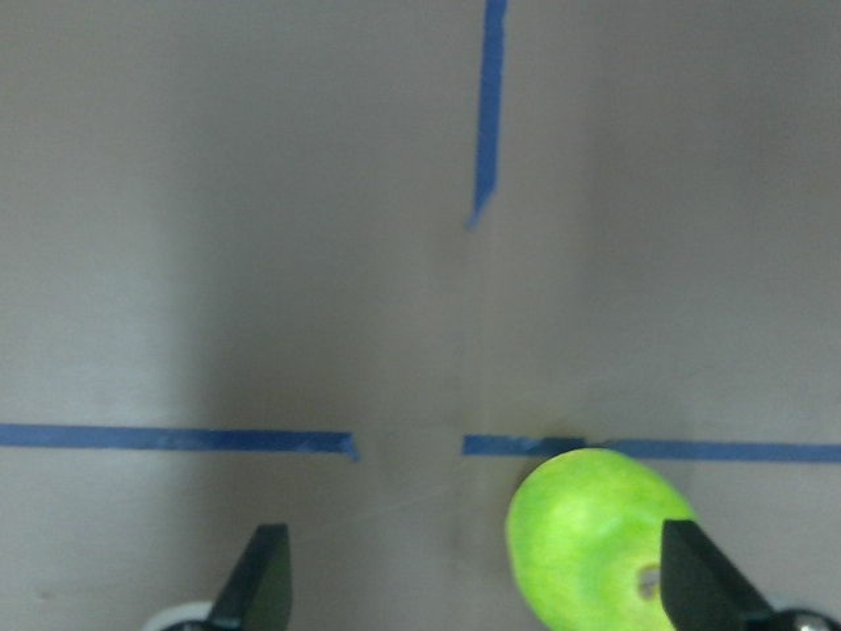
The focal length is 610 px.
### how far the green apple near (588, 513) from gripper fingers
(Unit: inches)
3.7 in.

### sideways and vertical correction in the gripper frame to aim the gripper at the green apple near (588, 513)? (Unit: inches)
Right 2.0 in, then down 1.1 in.

